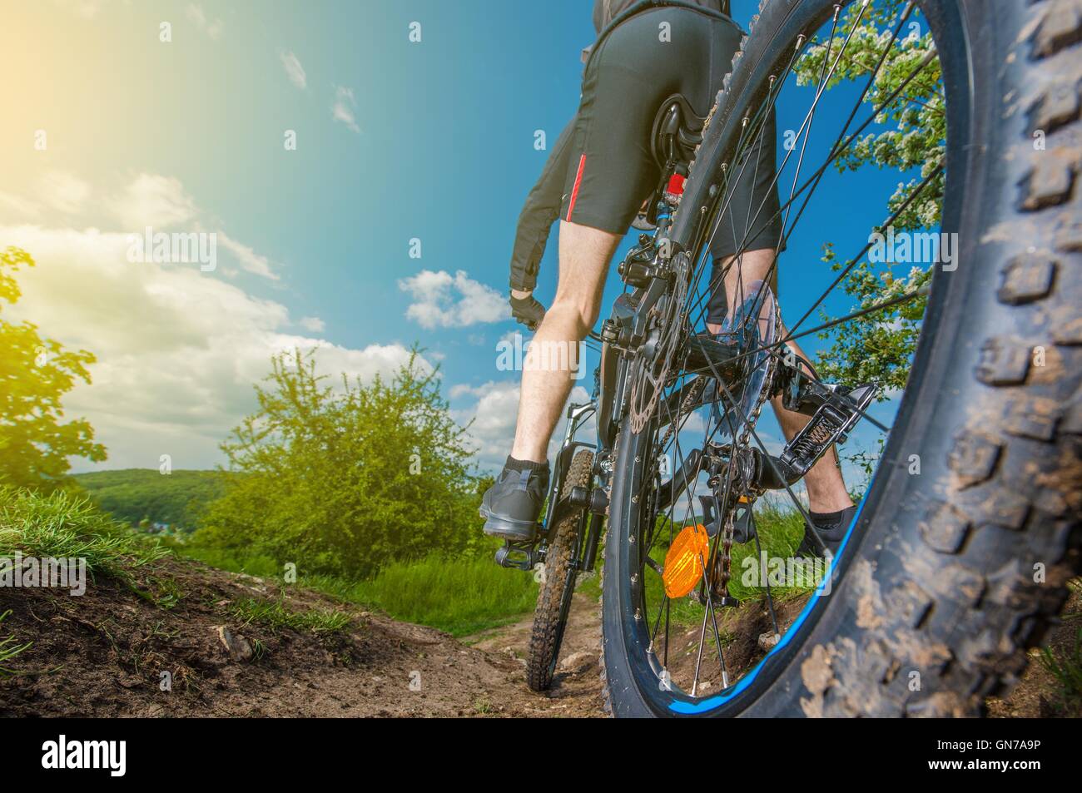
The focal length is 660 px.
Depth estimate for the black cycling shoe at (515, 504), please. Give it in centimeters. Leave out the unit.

104.5

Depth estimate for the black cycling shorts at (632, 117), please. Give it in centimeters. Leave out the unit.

104.9

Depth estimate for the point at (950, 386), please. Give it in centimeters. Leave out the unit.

42.9

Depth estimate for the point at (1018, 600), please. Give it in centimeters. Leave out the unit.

40.8

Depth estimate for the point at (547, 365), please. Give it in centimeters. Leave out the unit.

106.2

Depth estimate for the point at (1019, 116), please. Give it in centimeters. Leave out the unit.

42.4

